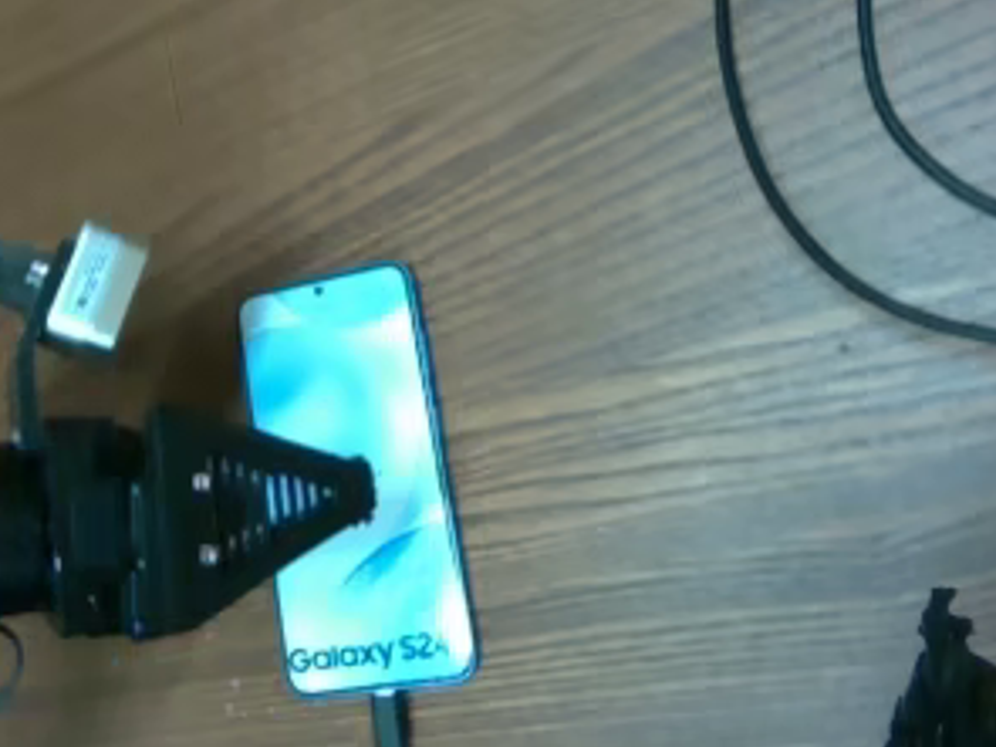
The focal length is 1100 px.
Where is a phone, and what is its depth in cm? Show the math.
Position in the image: (332, 332)
Edges: (324, 279), (385, 687)
Size in pixels = √((385 - 324)² + (687 - 279)²) = 413 px
Physical size ≈ 15.8 cm
Distance from the camera = focal length × physical size / size in pixels = 1100 × 15.8 / 413 = 42.1 cm
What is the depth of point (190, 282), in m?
0.483
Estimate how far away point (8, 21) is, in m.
0.554
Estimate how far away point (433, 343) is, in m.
0.426
